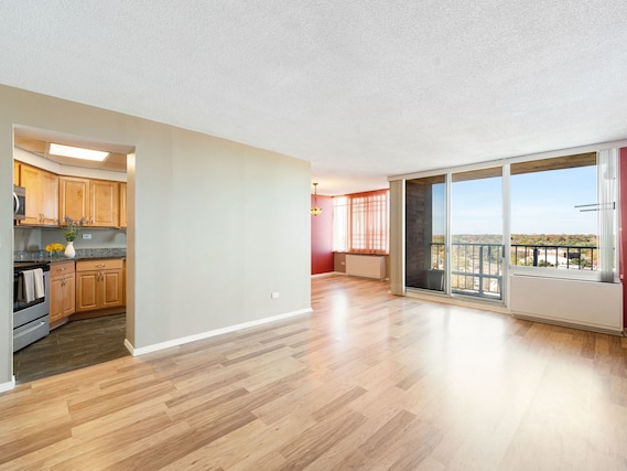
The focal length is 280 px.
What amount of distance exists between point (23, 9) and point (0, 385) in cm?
288

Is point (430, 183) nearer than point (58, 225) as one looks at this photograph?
No

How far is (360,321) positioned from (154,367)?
2837mm

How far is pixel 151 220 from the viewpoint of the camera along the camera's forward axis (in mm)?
3203

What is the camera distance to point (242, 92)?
2.55 m

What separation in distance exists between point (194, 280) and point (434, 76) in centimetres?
338

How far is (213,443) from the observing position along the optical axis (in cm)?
180

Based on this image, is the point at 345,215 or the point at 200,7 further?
the point at 345,215

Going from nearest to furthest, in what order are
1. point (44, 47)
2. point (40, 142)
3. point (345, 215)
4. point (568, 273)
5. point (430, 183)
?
point (44, 47) → point (40, 142) → point (568, 273) → point (430, 183) → point (345, 215)

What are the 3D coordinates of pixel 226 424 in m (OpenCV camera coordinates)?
(-0.63, 1.36, 1.99)

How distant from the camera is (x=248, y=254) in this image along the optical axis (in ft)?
13.5

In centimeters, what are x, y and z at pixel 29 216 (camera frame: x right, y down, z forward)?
(-408, -27, 393)

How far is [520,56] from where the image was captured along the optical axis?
204 centimetres

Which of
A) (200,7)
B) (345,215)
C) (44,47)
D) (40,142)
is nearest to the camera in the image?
(200,7)

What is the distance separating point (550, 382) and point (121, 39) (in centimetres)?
445

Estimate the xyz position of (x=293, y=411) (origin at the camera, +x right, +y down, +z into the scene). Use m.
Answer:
(-0.15, 1.36, 2.14)

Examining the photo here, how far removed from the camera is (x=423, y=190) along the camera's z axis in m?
6.12

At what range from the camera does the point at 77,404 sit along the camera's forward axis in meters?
2.19

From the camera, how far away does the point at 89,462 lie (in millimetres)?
1626

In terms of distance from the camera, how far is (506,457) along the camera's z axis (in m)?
1.72

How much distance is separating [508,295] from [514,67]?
394 centimetres

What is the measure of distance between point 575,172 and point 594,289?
1.79 metres

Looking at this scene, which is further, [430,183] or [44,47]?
[430,183]
